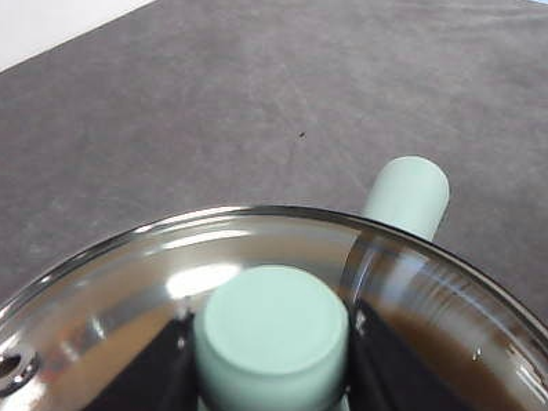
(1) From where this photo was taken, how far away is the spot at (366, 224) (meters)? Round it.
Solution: roughly 0.19 meters
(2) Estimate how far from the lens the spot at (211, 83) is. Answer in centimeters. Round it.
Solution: roughly 57 centimeters
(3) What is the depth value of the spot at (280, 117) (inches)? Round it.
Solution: roughly 21 inches
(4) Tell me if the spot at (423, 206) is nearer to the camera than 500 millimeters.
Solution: yes
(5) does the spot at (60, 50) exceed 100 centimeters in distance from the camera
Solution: no
